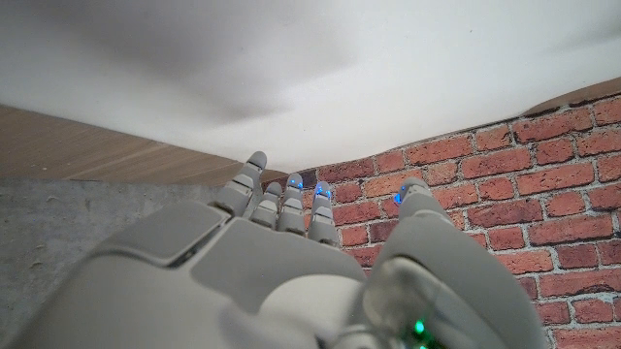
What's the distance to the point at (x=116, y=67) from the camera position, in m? Looks like 0.14 m.
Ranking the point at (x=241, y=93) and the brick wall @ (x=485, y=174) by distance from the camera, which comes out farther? The brick wall @ (x=485, y=174) sits farther back.
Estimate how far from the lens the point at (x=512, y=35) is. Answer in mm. 200 mm, roughly.
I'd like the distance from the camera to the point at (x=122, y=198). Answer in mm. That's 424 mm.
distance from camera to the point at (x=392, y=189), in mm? 707 mm, roughly.
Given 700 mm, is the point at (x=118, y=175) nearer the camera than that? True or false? True
